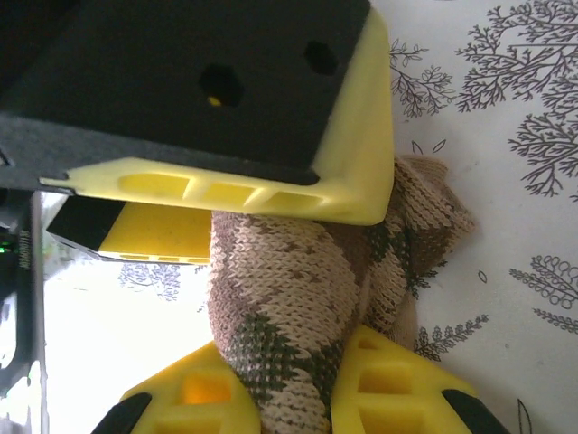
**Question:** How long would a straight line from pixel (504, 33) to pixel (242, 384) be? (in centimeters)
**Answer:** 12.1 centimeters

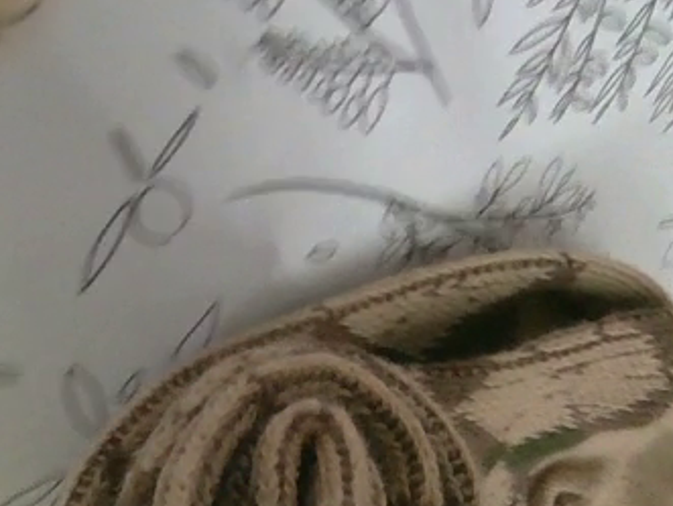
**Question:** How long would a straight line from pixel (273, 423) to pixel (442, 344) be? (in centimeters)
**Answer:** 3.4 centimeters

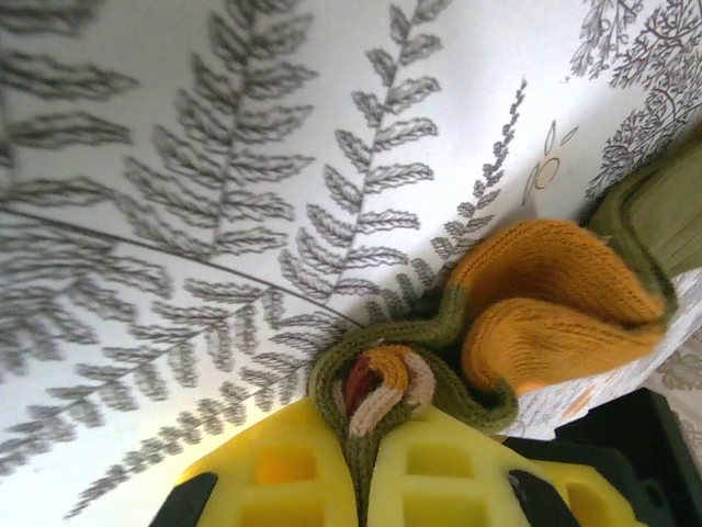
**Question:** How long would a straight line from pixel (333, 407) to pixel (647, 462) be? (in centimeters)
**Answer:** 11.1 centimeters

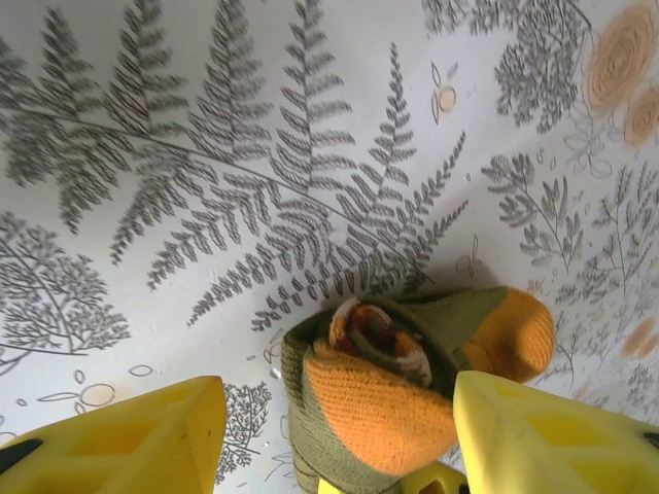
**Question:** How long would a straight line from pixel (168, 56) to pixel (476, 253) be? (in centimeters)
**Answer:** 14.0 centimeters

